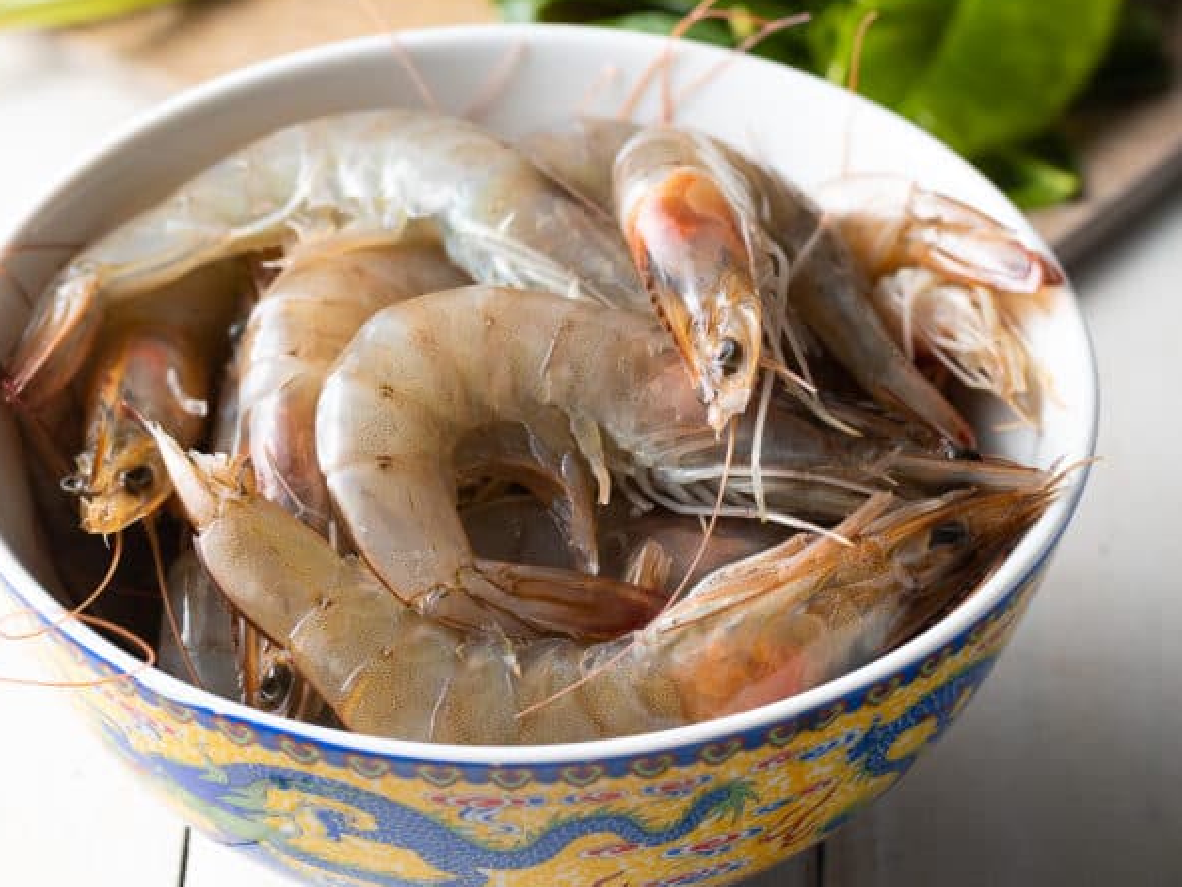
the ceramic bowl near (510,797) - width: 124 mm.
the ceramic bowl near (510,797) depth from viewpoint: 415 mm.
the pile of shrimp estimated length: 129 mm.
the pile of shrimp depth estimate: 453 mm.
